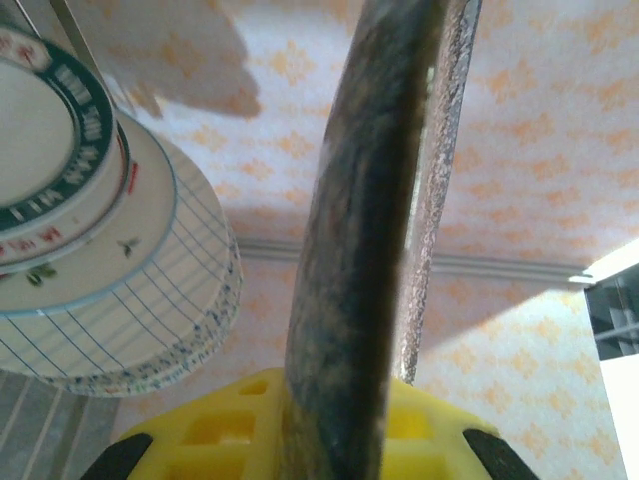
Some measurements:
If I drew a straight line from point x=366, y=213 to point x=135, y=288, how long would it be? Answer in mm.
about 334 millimetres

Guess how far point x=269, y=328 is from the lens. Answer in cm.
about 82.0 centimetres

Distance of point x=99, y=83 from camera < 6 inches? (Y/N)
N

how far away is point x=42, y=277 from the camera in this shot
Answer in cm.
about 27.8 centimetres

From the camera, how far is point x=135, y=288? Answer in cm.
about 34.9 centimetres

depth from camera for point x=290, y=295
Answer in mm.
about 849 millimetres

